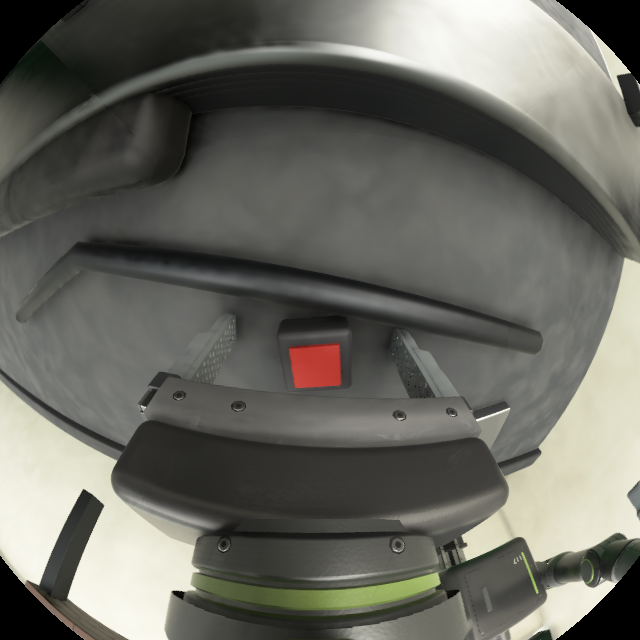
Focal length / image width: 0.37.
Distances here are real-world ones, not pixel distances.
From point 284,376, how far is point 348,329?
1.97 inches

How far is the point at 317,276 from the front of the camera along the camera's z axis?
0.131 metres

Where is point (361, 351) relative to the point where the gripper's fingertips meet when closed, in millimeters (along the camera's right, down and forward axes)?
(34, 13, 6)

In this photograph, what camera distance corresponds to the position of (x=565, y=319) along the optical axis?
0.165 meters

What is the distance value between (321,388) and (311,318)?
0.046 metres

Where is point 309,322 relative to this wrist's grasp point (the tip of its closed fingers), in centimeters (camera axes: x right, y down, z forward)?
(-0.3, -0.8, -1.6)

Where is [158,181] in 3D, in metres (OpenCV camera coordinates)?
(-0.092, -0.079, 0.099)

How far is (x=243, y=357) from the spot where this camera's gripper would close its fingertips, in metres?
0.057

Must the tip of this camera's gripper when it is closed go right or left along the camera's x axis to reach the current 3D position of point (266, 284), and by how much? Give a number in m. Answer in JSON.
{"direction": "left", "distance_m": 0.025}

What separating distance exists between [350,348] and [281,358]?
0.042 meters

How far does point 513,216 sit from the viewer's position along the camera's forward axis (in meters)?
0.129

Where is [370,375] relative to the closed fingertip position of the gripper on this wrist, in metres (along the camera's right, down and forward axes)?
(0.043, 0.033, 0.015)

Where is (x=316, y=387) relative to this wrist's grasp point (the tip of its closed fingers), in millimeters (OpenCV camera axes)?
(1, 34, -14)

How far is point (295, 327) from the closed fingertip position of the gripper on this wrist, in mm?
25

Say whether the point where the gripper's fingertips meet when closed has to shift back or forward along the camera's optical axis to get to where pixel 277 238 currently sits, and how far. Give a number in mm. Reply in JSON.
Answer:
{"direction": "back", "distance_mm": 26}

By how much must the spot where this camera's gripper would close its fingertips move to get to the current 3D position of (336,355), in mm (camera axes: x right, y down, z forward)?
(13, 11, -27)

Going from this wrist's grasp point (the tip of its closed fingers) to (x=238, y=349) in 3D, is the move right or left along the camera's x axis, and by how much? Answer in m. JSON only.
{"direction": "left", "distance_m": 0.056}

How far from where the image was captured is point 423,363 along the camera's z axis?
122 millimetres

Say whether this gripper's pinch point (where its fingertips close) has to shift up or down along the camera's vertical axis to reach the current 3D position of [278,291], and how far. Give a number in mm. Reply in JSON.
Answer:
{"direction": "up", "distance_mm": 25}

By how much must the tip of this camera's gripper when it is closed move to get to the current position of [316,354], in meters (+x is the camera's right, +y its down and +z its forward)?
(0.002, 0.010, -0.027)
